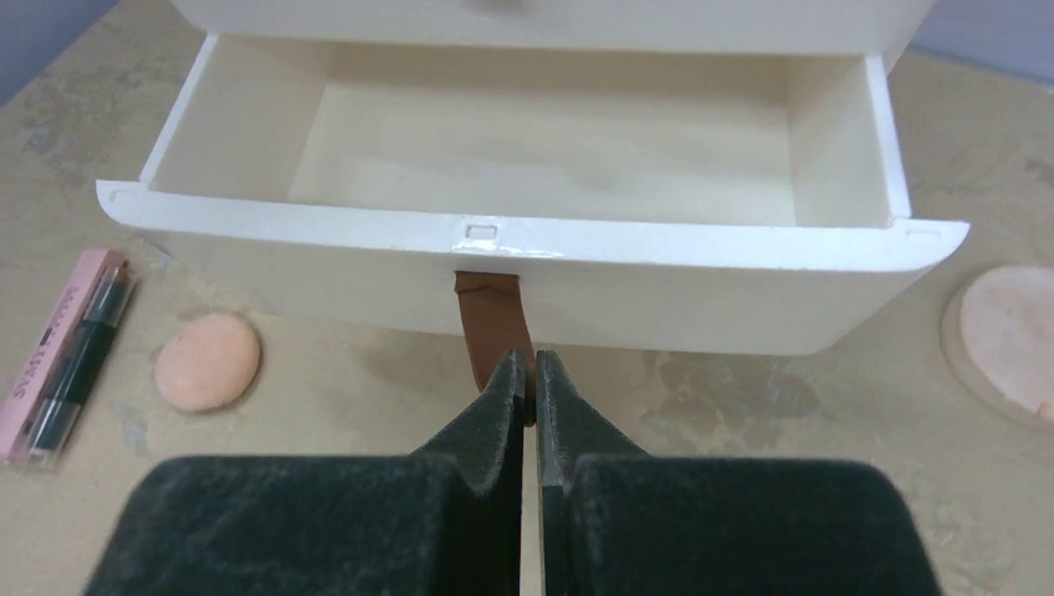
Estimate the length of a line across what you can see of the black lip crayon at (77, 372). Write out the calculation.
Real size ≈ 12.0 cm
Edge pixels: (37, 462), (125, 267)
Size in the image = √((125 - 37)² + (462 - 267)²) = 214 px
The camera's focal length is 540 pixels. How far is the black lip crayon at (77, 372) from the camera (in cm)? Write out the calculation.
Distance = focal length · real size / size in the image = 540 · 12.0 / 214 = 30.3 cm
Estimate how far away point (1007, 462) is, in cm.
25.8
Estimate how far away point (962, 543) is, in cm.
24.6
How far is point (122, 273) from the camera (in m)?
0.336
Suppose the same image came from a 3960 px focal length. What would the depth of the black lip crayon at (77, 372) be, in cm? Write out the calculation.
Distance = focal length · real size / size in the image = 3960 · 12.0 / 214 = 222.1 cm
